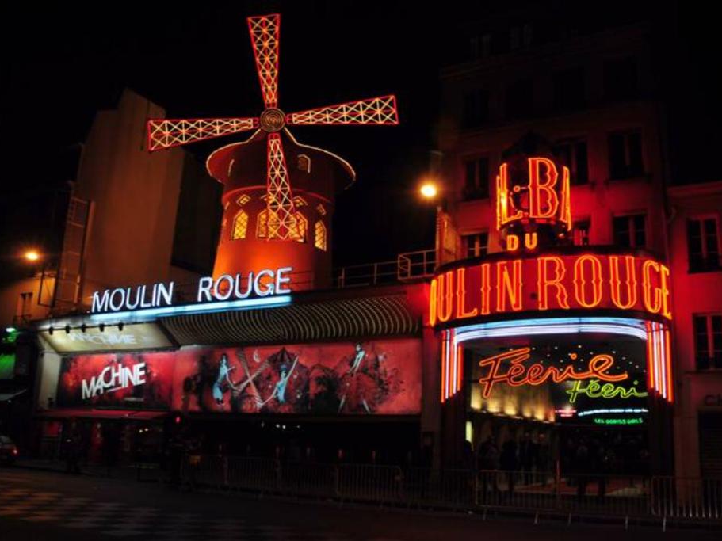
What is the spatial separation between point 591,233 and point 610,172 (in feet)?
5.65

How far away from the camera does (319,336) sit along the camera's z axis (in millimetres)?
22658

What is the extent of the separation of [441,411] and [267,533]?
9755 mm

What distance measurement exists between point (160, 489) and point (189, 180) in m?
20.4

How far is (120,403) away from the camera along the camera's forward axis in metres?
27.1

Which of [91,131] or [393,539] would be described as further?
[91,131]

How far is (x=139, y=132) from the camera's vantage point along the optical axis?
106 feet

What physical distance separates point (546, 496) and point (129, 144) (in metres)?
23.8

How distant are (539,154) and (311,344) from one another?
29.8 feet

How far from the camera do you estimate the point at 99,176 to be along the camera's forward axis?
30.5 m

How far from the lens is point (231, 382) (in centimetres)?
2440

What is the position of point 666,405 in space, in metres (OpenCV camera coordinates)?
(7.09, 3.13, 17.16)

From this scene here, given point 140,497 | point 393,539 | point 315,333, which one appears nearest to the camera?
point 393,539

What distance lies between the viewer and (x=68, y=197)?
29613 mm

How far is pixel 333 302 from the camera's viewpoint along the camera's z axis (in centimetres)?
2139

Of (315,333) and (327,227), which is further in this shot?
(327,227)

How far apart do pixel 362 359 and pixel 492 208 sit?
577 cm

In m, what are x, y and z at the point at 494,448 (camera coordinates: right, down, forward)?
(3.26, 4.36, 18.09)

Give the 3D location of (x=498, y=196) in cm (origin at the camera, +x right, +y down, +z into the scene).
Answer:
(350, -187, 1878)

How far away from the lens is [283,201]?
1003 inches

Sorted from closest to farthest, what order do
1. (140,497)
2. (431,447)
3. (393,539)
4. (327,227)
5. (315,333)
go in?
(393,539) < (140,497) < (431,447) < (315,333) < (327,227)

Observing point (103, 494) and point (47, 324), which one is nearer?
point (103, 494)

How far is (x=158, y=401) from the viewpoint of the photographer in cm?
2612
